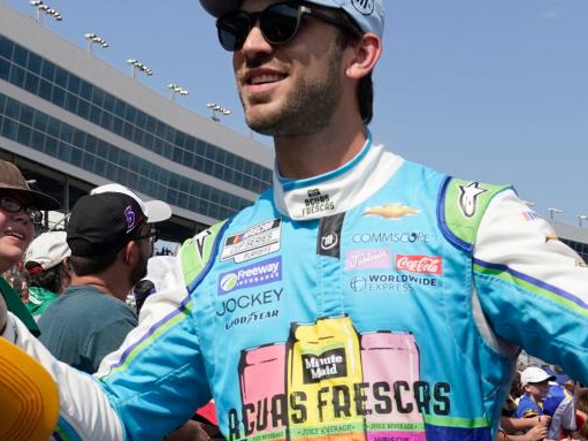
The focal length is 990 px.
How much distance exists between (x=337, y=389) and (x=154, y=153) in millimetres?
59154

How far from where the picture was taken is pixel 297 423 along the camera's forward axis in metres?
2.18

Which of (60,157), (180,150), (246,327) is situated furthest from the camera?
(180,150)

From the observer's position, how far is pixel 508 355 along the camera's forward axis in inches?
88.3

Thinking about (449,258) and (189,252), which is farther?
(189,252)

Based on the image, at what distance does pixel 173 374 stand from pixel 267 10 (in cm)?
95

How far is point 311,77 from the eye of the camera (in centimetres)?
248

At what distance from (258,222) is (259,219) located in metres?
0.02

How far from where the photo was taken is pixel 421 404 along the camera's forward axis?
212 cm

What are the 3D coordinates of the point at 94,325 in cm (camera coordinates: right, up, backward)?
(-84, -44, -413)

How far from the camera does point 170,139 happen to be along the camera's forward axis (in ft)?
203

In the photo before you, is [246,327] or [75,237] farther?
[75,237]

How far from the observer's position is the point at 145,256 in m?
4.94

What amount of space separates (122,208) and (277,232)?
2420 millimetres

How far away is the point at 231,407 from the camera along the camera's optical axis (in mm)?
2320

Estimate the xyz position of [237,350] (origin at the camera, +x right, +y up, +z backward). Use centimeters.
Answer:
(-13, -31, -231)

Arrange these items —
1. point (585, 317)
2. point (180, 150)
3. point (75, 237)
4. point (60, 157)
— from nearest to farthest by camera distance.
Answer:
1. point (585, 317)
2. point (75, 237)
3. point (60, 157)
4. point (180, 150)

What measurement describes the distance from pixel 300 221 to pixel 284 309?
256 mm

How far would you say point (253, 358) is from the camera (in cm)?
228

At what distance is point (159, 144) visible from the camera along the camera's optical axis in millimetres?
60741

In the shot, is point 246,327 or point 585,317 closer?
point 585,317

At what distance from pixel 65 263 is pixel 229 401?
3898 millimetres

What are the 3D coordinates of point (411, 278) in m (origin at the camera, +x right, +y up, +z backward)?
(0.26, -0.13, -2.19)
